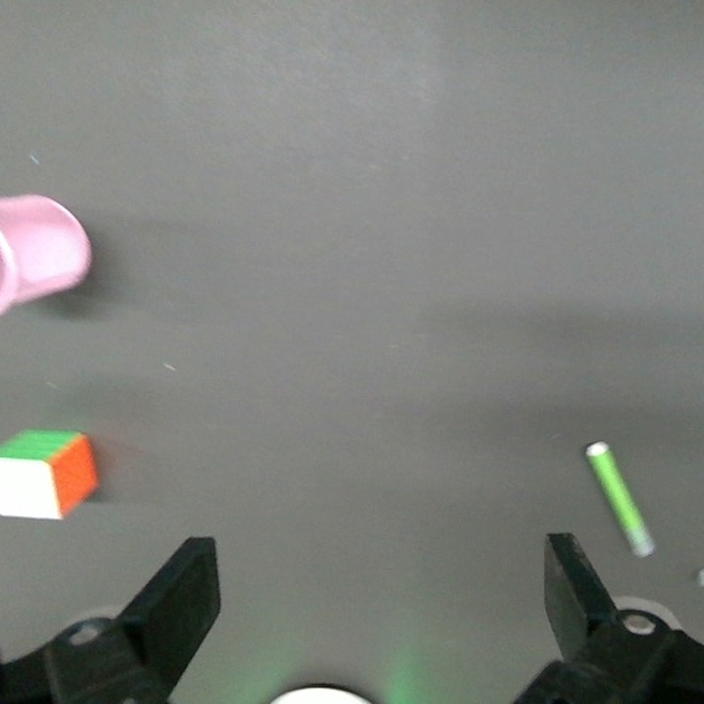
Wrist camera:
Q: Give me the side offset to the pink cup, measured from the fingertips. In inches, please.
A: left by 11.6 inches
Q: Please estimate the fingertips' distance from the green marker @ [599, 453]. In inches, please.
A: 16.1 inches
Q: How far vertically does the pink cup sit from the gripper's forward line, in the gripper's own frame (inches)?
A: up by 4.8 inches
